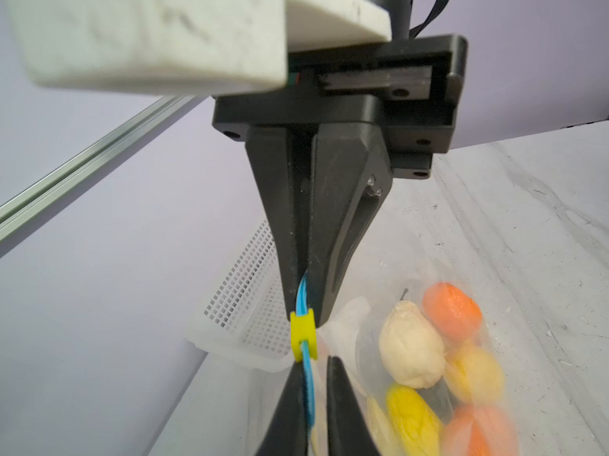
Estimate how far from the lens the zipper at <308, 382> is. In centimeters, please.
8.4 cm
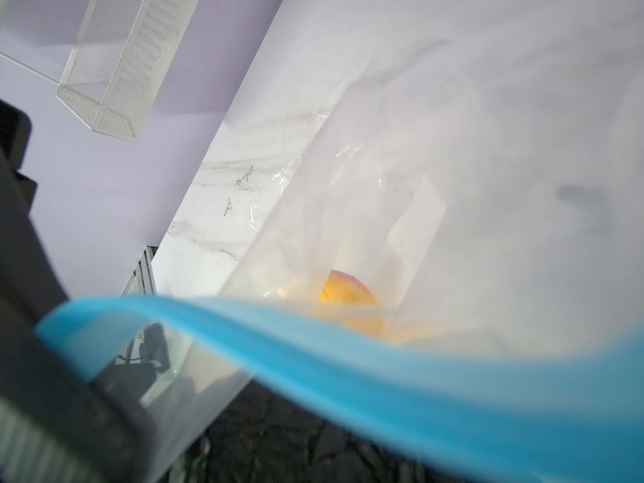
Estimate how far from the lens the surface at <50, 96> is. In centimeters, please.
38.8 cm
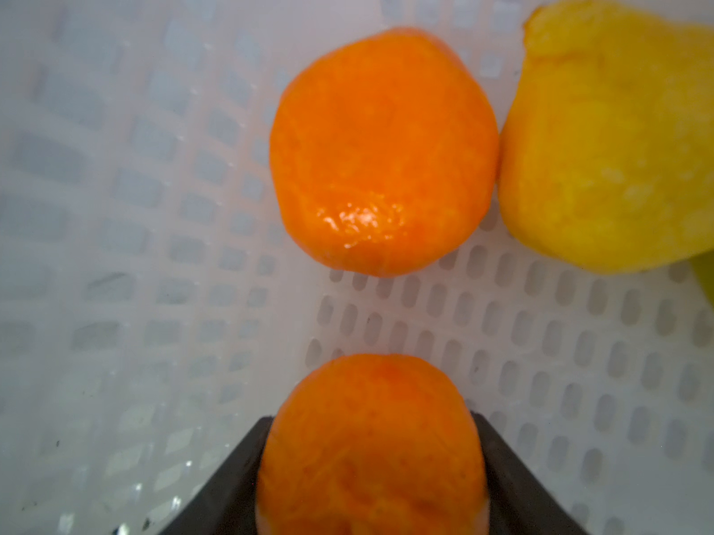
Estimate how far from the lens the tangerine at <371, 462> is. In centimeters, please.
6.3 cm
